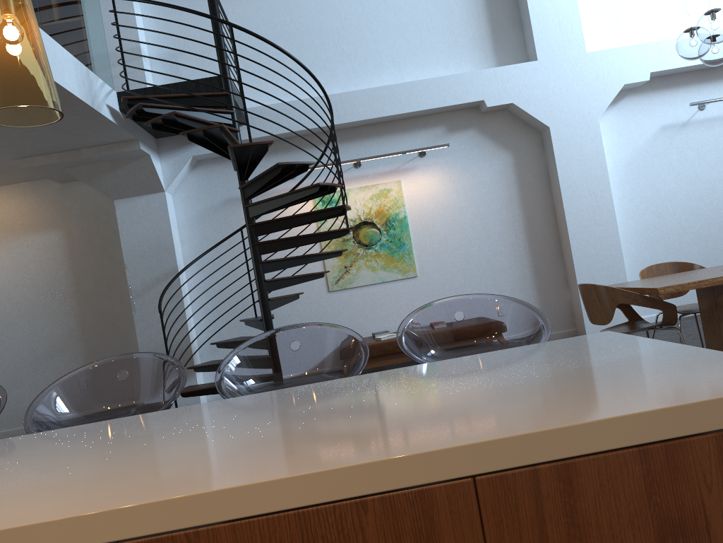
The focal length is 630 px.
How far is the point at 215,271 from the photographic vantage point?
692 cm

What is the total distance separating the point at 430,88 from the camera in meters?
7.42

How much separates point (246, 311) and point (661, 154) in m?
5.49

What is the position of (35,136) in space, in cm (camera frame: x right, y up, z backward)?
(-307, 127, -591)

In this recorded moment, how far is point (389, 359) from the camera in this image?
267 inches

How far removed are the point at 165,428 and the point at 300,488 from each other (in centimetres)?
71

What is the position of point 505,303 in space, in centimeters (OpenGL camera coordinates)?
(54, -12, -234)

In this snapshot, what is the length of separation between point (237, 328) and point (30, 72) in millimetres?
6466

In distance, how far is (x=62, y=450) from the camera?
1494 mm

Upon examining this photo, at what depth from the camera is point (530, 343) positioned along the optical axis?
2.18m

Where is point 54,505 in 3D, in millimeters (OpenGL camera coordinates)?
(-507, -385, -1034)

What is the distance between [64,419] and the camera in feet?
7.18

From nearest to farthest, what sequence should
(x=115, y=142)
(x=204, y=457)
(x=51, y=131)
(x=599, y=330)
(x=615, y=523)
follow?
1. (x=615, y=523)
2. (x=204, y=457)
3. (x=51, y=131)
4. (x=115, y=142)
5. (x=599, y=330)

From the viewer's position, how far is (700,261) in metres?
7.78

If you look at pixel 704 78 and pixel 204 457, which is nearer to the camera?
pixel 204 457

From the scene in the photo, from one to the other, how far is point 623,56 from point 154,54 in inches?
223

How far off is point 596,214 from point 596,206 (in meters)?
0.09

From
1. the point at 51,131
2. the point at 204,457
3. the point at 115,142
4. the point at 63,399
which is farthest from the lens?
the point at 115,142

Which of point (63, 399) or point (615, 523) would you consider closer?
point (615, 523)

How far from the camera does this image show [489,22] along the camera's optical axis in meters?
7.76

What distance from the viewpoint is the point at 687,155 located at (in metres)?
7.80

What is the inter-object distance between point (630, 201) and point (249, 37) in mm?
5111

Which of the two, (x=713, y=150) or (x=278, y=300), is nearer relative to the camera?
(x=278, y=300)
